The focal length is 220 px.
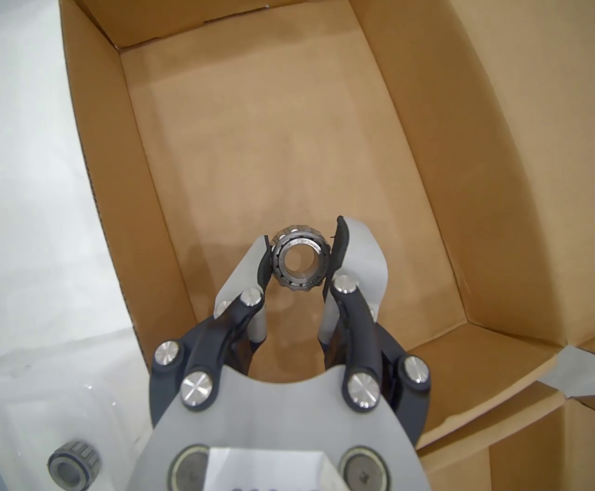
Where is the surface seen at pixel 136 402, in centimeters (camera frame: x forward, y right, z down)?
(15.8, -11.6, 12.5)

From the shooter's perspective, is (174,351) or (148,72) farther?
(148,72)

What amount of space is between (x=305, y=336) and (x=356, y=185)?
0.119m

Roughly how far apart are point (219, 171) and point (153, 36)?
0.123 m

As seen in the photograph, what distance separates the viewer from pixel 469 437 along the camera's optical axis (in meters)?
0.103

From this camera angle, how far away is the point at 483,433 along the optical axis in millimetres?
103

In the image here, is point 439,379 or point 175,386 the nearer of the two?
point 175,386

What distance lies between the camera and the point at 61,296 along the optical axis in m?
0.159

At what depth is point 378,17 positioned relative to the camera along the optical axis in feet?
0.509

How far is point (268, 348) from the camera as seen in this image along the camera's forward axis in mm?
160

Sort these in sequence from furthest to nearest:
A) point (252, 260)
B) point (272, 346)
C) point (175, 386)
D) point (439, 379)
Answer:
point (272, 346), point (439, 379), point (252, 260), point (175, 386)

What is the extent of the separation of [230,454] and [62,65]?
0.948 feet

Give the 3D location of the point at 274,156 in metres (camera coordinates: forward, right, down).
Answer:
(0.167, -0.013, -0.059)

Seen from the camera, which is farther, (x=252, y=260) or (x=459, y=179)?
(x=459, y=179)

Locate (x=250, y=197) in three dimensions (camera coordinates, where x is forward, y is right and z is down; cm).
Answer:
(16.5, -3.0, -2.8)

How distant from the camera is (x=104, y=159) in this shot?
11.5 cm

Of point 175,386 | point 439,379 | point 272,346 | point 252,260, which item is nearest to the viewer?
point 175,386

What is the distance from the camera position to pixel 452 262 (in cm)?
16.3

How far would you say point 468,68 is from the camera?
0.384 ft

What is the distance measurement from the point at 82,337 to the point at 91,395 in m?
0.046

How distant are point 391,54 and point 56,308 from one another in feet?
1.045

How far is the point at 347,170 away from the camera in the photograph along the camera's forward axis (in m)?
0.168

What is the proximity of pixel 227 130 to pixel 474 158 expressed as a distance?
0.168 metres
